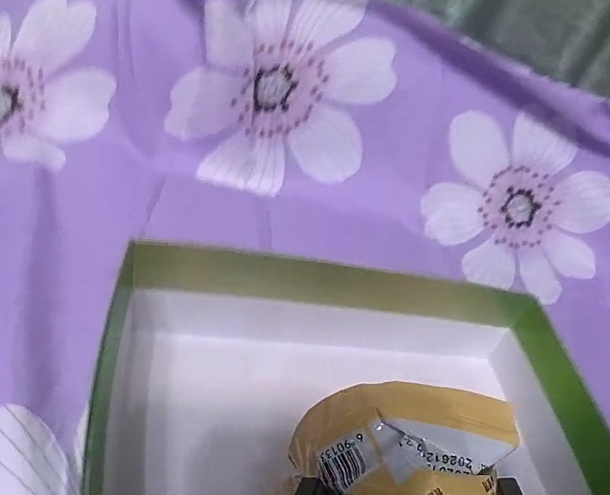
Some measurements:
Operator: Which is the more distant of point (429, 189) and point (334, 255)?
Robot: point (429, 189)
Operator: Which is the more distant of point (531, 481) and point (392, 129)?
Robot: point (392, 129)
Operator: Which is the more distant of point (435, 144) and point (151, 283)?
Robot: point (435, 144)
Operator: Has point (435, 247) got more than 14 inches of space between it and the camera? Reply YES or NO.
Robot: YES
